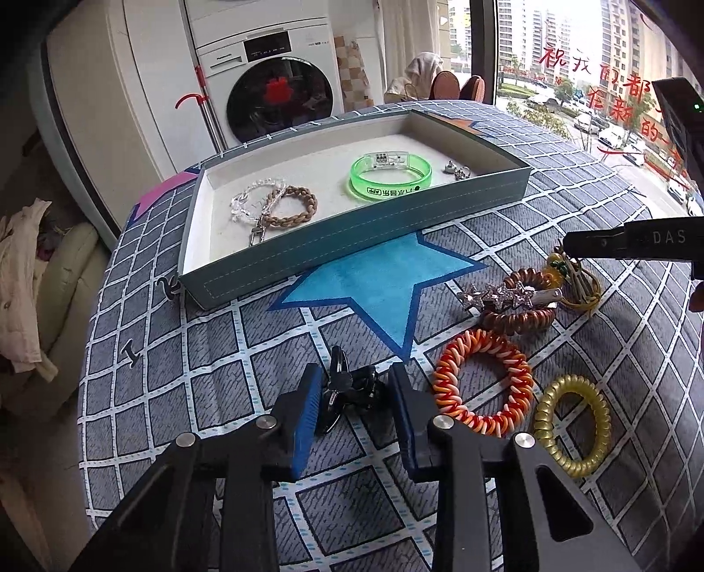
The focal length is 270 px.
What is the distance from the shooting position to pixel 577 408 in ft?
0.331

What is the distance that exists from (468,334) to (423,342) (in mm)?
25

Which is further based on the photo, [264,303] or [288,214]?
[288,214]

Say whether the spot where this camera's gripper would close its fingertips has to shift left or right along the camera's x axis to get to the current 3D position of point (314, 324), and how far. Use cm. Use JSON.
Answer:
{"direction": "left", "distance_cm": 2.3}

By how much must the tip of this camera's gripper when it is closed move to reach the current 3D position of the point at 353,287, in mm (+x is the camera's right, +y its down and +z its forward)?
(0, -43, 37)

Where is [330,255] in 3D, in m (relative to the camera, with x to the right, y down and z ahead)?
(-0.016, -0.030, 0.178)

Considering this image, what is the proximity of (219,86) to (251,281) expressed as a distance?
118.8 cm

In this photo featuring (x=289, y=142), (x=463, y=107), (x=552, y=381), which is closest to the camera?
(x=552, y=381)

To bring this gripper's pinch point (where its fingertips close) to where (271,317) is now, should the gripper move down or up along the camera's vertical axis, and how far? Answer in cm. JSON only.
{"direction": "up", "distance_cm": 2.5}

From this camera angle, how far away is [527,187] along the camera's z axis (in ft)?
0.737

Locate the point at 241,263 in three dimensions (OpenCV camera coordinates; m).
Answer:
(-0.068, -0.023, 0.153)

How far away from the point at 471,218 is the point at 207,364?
0.719 feet

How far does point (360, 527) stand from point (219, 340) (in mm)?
131

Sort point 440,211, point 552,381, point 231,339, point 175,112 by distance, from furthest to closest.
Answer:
point 175,112
point 440,211
point 231,339
point 552,381

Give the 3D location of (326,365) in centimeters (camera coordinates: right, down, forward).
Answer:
(-1.5, 3.3, 13.8)

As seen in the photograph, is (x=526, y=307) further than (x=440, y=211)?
No

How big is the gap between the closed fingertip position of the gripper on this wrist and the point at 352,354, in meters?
0.012

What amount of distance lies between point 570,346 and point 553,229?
4.57 inches

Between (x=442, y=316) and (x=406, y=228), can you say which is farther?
(x=406, y=228)

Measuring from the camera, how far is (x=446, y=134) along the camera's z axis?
26.9cm

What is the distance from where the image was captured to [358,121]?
0.300 meters

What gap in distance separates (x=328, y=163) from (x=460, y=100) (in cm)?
45.1

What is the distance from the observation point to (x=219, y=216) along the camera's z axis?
0.794 ft

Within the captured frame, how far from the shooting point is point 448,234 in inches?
7.41

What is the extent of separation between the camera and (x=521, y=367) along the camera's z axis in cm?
11.5

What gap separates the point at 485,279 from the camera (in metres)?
0.161

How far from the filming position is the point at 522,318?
11.7 centimetres
